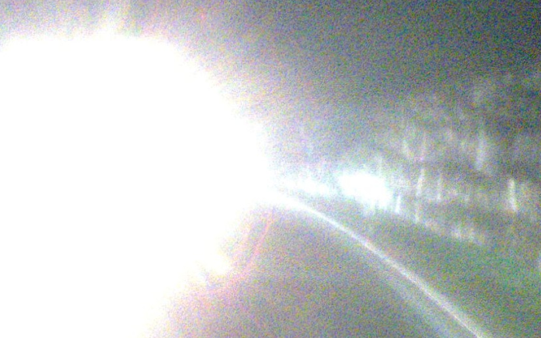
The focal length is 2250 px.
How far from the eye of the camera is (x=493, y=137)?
99.3ft

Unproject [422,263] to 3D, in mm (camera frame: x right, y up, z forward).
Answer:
(1856, -1145, 27449)

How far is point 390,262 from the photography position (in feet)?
95.8

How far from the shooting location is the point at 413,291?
2380 centimetres

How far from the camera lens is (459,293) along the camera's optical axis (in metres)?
22.3

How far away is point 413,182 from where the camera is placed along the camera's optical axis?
138 feet

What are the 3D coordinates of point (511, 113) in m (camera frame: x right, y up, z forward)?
(3.06, 0.70, 28.61)

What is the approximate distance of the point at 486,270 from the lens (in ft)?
80.9

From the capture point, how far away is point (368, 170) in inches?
1648

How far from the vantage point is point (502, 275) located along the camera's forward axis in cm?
2355

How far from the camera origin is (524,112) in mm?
27167
